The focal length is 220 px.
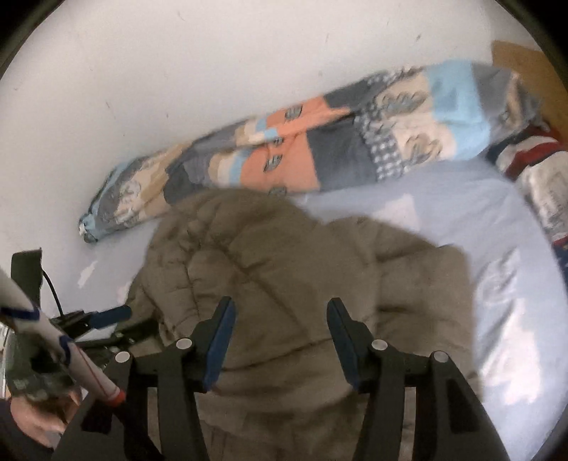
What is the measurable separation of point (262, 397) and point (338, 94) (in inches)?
24.43

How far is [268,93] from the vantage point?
28.23 inches

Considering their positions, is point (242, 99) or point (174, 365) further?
point (242, 99)

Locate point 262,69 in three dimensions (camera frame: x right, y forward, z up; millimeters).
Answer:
(-71, 640, 675)

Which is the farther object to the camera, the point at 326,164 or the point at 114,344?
the point at 326,164

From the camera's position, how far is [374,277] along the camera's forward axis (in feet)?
0.634

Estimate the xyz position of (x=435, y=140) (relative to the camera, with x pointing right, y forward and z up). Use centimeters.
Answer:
(30.1, 31.1, 20.3)

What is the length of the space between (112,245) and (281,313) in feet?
2.496

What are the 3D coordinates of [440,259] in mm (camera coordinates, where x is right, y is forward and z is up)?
(168, 186, -15)

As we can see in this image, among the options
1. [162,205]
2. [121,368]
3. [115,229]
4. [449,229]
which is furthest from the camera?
[115,229]

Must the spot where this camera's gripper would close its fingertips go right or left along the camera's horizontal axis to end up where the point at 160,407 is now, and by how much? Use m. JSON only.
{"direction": "left", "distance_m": 0.037}

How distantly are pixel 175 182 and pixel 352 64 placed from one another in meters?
0.744

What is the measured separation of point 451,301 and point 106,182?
4.063ft

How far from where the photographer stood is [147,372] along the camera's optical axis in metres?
0.060

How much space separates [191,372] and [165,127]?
1.147 meters

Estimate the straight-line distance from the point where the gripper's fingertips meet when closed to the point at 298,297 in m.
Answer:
0.054

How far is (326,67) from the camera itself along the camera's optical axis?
59.8cm

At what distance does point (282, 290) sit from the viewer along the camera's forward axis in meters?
0.187

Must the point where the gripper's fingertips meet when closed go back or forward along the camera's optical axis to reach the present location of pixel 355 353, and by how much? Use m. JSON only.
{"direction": "back", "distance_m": 0.056}

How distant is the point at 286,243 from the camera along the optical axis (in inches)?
8.24

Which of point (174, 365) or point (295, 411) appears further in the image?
point (295, 411)

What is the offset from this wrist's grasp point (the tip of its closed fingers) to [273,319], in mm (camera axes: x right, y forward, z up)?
(-7, 47, -26)

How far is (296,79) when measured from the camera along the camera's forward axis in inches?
25.91

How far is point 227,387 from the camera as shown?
0.154 meters

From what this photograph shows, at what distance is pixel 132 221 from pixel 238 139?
1.520ft

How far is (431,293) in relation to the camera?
0.567 feet

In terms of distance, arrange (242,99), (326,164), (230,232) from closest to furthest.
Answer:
(230,232) < (326,164) < (242,99)
